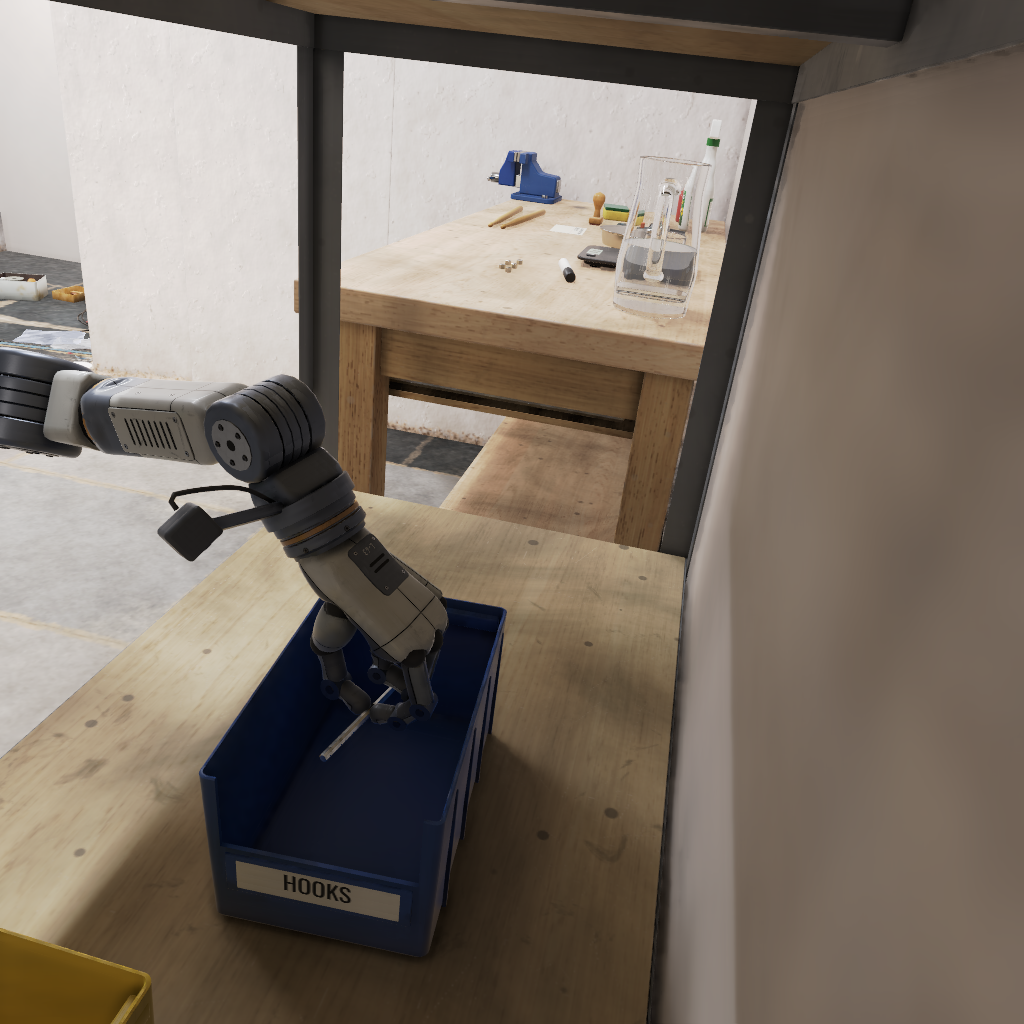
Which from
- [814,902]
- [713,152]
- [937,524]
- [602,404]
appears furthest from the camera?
[713,152]

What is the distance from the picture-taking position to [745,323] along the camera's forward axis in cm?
89.2

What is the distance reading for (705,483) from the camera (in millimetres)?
1006

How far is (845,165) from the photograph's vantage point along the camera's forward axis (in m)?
0.459

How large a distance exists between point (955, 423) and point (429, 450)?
9.249ft

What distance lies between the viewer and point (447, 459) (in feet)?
9.623

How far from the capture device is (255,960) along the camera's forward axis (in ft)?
1.708

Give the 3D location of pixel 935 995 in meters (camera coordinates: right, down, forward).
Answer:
(0.080, 0.091, 0.156)

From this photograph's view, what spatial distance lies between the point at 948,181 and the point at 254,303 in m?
3.069

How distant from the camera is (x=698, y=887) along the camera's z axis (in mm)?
466

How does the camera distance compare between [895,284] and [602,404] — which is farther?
[602,404]

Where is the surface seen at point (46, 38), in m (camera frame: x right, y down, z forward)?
(-2.507, -2.551, 4.465)

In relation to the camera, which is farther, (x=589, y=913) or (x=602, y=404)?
(x=602, y=404)

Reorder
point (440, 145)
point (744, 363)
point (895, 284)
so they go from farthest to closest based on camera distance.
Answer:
point (440, 145) → point (744, 363) → point (895, 284)

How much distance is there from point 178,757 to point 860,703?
1.906 feet

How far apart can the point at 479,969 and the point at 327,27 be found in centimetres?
91.0

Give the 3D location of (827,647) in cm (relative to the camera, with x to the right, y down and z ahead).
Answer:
(10.9, 4.7, 28.7)

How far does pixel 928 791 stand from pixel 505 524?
36.06 inches

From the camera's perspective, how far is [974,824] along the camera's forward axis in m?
0.154

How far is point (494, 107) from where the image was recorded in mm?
2589

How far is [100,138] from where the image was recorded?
115.58 inches

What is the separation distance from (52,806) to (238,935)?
0.611 ft

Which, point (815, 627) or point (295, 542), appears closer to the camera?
point (815, 627)
